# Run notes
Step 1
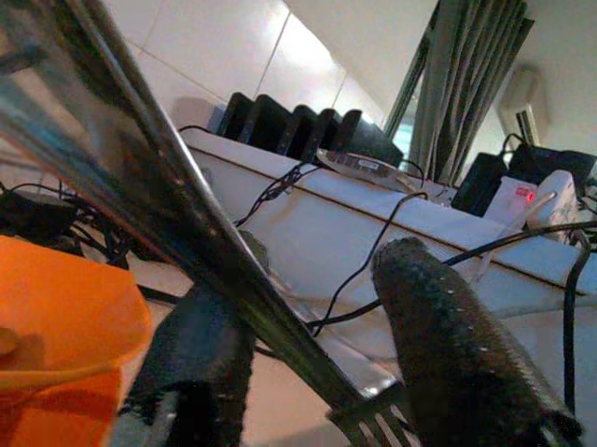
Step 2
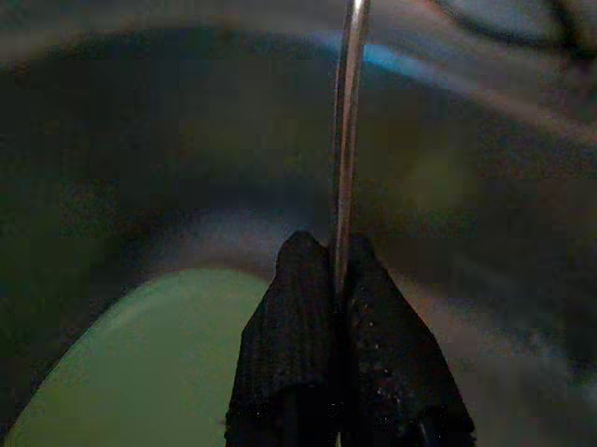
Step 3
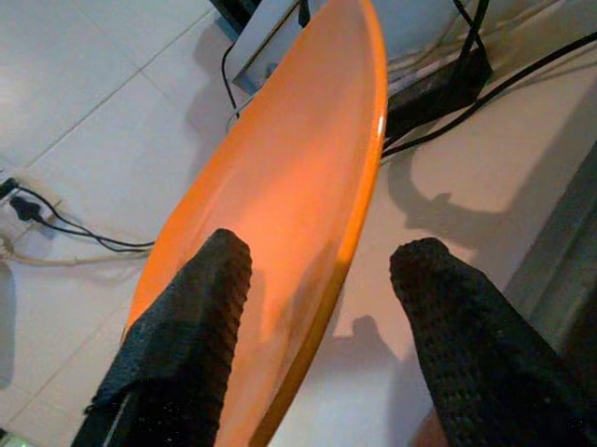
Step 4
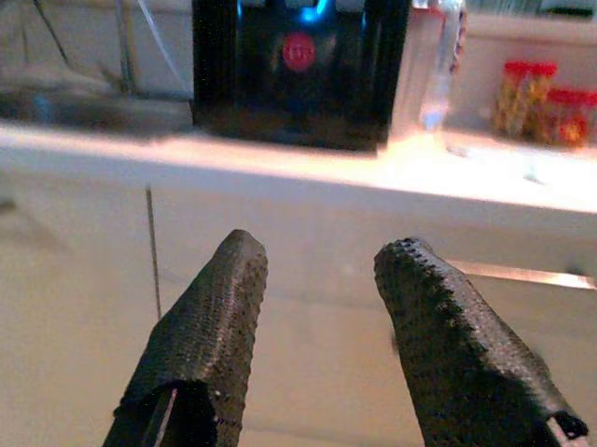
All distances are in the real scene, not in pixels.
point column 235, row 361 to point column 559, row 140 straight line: 86.7 centimeters
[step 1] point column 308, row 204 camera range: 54.1 centimeters
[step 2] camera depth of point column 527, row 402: 26.7 centimeters
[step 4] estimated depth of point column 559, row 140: 72.5 centimeters
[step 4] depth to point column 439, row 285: 7.5 centimeters
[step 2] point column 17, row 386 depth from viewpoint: 19.8 centimeters
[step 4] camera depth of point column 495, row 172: 50.2 centimeters
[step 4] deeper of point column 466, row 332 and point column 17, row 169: Point column 17, row 169
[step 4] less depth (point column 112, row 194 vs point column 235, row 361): Point column 235, row 361
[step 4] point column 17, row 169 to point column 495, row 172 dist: 61.7 centimeters
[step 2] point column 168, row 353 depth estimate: 23.0 centimeters
